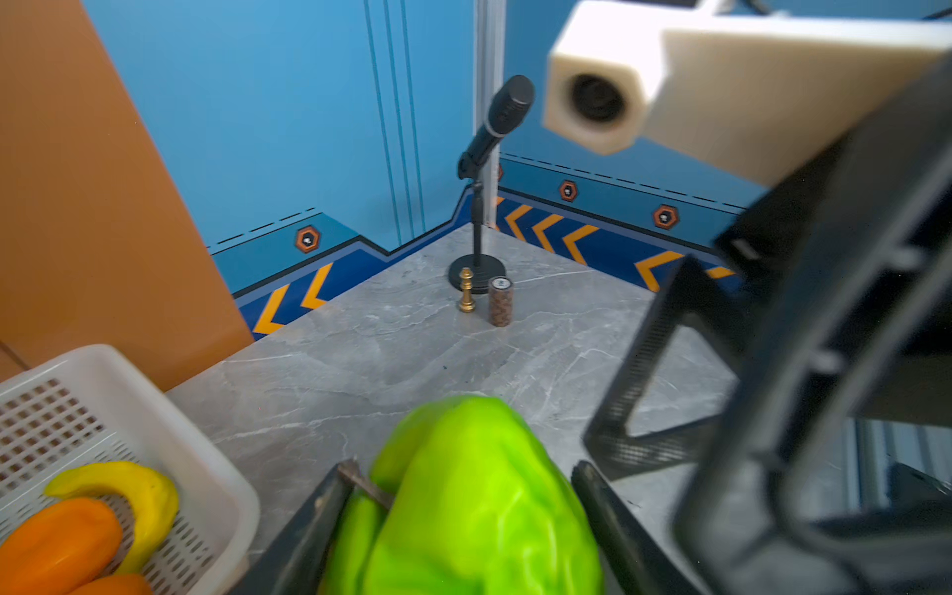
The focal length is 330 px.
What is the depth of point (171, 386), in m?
0.49
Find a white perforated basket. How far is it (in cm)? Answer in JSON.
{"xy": [84, 412], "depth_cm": 39.3}
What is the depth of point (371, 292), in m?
0.63
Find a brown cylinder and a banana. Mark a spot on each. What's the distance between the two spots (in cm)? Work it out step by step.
Brown cylinder: at (500, 283), depth ≈ 53.2 cm
Banana: at (130, 480), depth ≈ 33.4 cm
Gap in the image plane ≈ 43.5 cm
Depth gap = 53.2 - 33.4 = 19.8 cm
Distance = sqrt(gap in the image plane^2 + depth gap^2) = sqrt(43.5^2 + 19.8^2) = 47.8 cm
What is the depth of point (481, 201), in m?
0.57
